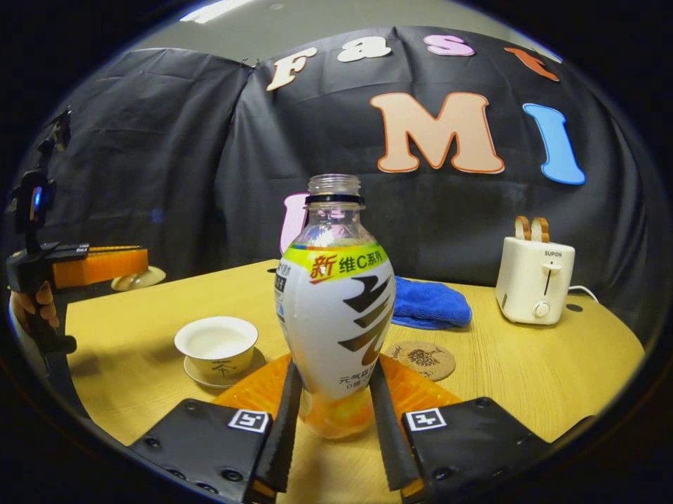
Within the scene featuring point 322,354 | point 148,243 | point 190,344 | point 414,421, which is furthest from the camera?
point 148,243

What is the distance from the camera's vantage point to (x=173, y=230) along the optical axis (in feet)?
2.455

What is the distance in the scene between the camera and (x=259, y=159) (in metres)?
0.842

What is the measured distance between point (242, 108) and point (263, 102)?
0.121m

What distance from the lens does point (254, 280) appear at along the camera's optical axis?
24.56 inches

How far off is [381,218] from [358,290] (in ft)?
2.020

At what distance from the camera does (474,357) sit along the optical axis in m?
0.223

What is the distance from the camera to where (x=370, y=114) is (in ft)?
1.989

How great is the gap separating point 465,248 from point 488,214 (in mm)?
126

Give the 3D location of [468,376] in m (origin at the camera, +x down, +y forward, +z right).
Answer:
(0.161, 0.187, 0.151)

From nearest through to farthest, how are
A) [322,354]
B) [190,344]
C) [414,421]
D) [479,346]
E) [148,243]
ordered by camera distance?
1. [414,421]
2. [322,354]
3. [190,344]
4. [479,346]
5. [148,243]

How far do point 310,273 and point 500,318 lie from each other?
0.416 meters

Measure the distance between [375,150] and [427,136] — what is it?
171mm

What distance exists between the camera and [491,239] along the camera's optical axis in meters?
0.500

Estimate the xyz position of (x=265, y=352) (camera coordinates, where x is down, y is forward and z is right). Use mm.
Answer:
(146, 254, -92)

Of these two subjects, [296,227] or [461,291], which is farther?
[296,227]

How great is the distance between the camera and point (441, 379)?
0.191 metres

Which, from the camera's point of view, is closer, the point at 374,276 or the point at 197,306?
the point at 374,276

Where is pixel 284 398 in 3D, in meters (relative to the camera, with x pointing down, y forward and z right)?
(0.079, 0.084, -0.025)

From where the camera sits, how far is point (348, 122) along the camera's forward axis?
0.653 meters

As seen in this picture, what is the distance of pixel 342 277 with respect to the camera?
0.086 meters

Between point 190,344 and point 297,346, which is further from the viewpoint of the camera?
point 190,344

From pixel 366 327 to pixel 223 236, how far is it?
98.0 cm
